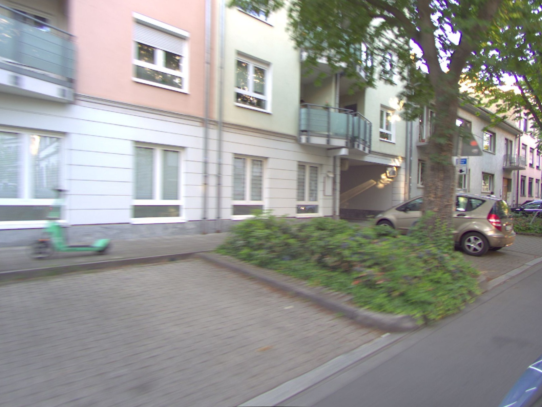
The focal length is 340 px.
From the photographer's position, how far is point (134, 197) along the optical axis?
856 cm

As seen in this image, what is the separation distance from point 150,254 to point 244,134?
5.35m

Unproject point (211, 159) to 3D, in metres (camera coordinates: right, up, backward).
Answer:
(-1.73, 1.23, -9.76)

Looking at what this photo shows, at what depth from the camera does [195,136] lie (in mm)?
9419

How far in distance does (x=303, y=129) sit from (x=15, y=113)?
9.57 meters

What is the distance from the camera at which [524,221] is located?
549 inches

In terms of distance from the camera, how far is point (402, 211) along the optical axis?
1037 cm

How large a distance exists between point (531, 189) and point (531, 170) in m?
1.84

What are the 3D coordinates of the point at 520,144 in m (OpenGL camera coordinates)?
(22.95, 5.19, -30.93)

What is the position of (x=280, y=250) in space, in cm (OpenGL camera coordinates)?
(19, -91, -681)

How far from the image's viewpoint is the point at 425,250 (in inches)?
218

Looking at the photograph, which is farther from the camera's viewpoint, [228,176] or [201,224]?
[228,176]

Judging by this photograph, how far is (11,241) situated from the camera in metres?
6.74

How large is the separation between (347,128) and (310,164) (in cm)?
188

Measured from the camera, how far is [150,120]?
854 cm

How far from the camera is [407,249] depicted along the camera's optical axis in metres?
5.71

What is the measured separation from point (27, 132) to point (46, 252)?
2.97 m

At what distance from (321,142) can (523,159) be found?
25831 millimetres

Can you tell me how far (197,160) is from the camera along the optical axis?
9.47 meters

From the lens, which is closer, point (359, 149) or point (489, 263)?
point (489, 263)

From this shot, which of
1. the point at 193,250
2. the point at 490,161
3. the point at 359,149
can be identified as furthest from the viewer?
the point at 490,161

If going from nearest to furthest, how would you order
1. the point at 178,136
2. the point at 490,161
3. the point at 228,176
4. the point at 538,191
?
the point at 178,136, the point at 228,176, the point at 490,161, the point at 538,191

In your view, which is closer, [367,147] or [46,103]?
[46,103]
